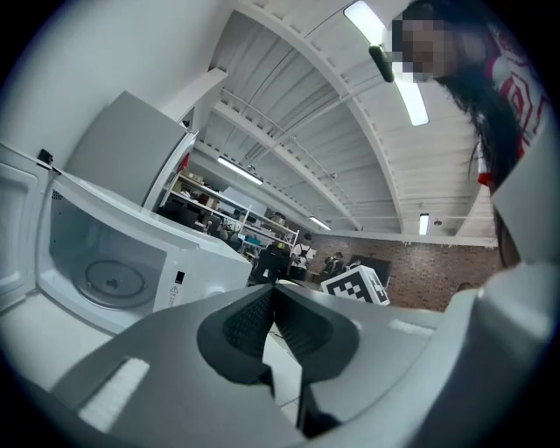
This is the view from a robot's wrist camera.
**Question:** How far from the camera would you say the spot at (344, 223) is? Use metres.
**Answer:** 4.16 m

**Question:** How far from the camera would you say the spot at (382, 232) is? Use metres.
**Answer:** 3.50 m

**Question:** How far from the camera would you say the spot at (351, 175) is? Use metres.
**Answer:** 2.41 m

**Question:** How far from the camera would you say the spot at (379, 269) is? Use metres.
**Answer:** 2.89 m

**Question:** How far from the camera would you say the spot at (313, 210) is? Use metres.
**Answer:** 4.37 m

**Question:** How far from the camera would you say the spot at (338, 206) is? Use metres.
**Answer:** 3.35 m

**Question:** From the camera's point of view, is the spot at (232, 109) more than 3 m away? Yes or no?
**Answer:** no

